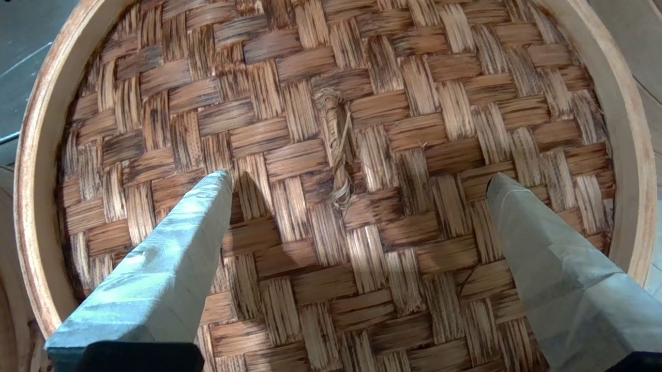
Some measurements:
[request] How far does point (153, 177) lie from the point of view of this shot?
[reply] Roughly 0.145 meters from the viewpoint.
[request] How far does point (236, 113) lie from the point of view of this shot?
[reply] Roughly 0.143 meters from the viewpoint.
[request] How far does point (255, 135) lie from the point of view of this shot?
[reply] Roughly 0.141 meters from the viewpoint.
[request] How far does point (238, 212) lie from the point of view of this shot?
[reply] Roughly 0.138 meters from the viewpoint.
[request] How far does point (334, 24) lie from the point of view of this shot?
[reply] Roughly 0.149 meters from the viewpoint.
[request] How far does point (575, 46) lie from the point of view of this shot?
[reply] Roughly 0.151 meters from the viewpoint.
